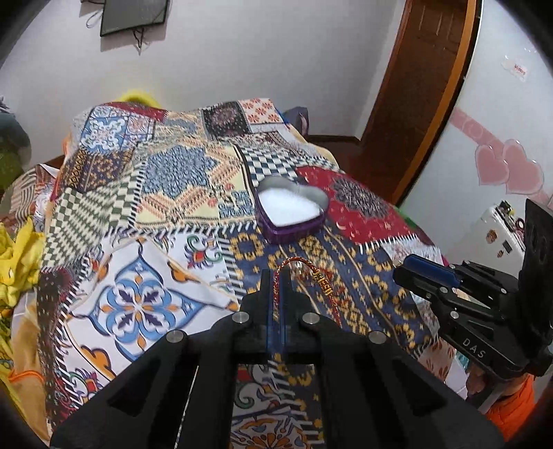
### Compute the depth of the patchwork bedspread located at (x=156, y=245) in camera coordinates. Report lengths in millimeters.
209 millimeters

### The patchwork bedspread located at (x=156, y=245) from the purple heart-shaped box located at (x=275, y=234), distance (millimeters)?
138 millimeters

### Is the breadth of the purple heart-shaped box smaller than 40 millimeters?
Nope

